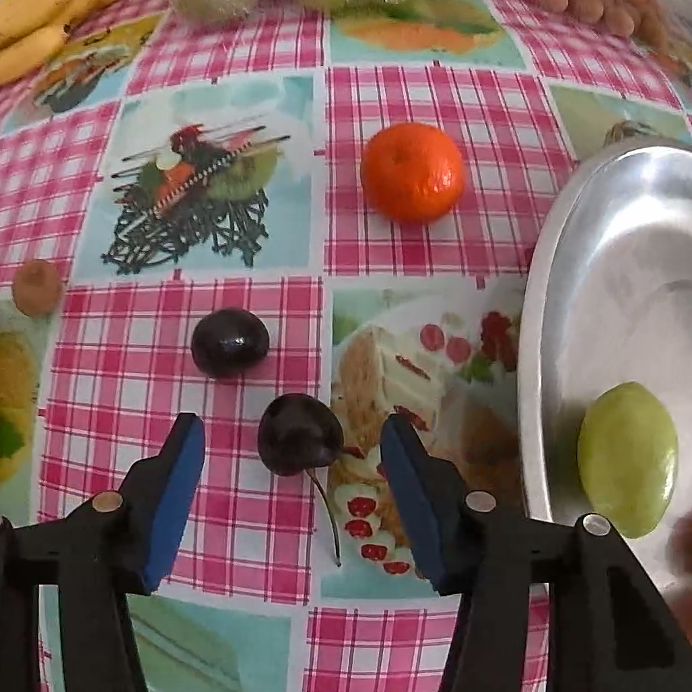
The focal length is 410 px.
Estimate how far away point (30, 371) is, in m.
0.168
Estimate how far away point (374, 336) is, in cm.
14.7
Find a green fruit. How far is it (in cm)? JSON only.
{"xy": [629, 448], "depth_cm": 9.0}
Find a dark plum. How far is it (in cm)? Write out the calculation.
Pixel: (229, 342)
Opposite edges: (193, 360), (262, 322)
Apparent span = sqrt((262 - 193)^2 + (360 - 322)^2) = 79 px
True span: about 2.7 cm
Depth = focal length * true span / apparent span = 410 * 2.7 / 79 = 14.0 cm
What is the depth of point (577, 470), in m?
0.116
